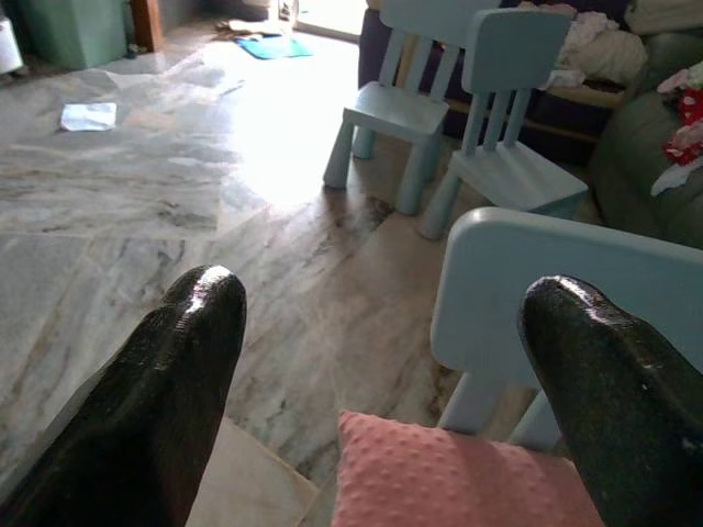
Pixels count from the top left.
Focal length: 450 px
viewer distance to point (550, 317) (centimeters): 9.1
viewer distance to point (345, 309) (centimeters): 106.6
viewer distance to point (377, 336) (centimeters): 102.6
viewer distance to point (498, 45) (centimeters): 100.4
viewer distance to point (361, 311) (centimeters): 107.1
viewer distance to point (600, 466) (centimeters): 7.3
